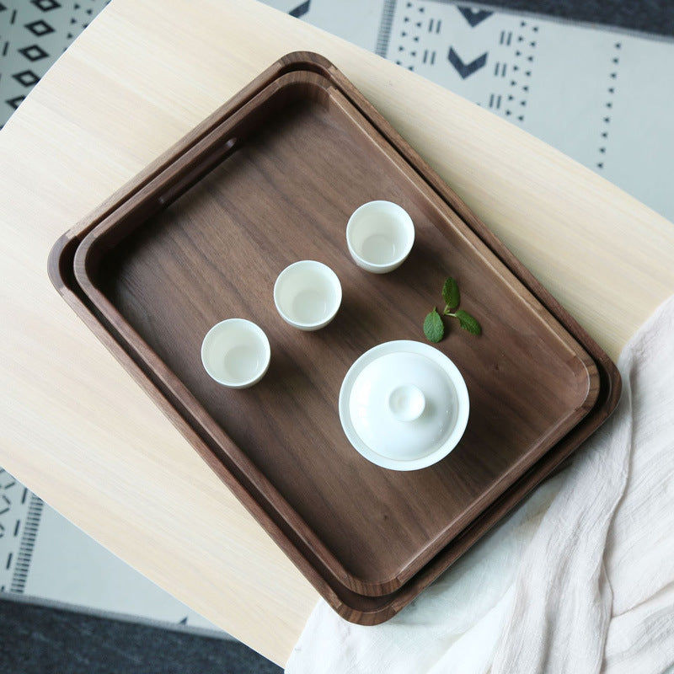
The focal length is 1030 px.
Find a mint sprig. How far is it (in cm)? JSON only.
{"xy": [452, 312], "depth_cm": 81.5}
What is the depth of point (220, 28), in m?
0.873
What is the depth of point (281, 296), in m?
0.817
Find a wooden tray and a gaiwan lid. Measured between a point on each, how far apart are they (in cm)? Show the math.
Wooden tray: at (290, 416), depth ≈ 80.7 cm
Gaiwan lid: at (403, 404), depth ≈ 74.8 cm
Gap in the image plane ≈ 8.6 cm
Depth gap = 80.7 − 74.8 = 5.9 cm
Total distance = √(gap in the image plane² + depth gap²) = √(8.6² + 5.9²) = 10.4 cm
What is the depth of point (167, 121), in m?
0.866
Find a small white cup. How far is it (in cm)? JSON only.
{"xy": [380, 236], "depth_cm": 83.5}
